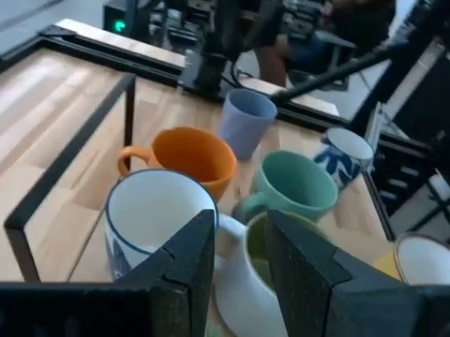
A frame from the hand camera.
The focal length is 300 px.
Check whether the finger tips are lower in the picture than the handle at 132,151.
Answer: Yes.
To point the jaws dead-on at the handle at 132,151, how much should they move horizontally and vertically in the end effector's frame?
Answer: The alignment correction needed for the handle at 132,151 in the end effector's frame is 9.5 centimetres to the left and 2.9 centimetres down.
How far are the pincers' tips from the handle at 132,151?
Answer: 21.9 centimetres away.
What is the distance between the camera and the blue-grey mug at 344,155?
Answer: It's about 46.4 centimetres away.
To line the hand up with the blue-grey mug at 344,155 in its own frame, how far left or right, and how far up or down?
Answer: You'd move 18.4 centimetres to the right and 8.1 centimetres down.
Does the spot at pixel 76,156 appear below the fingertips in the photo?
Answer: No.
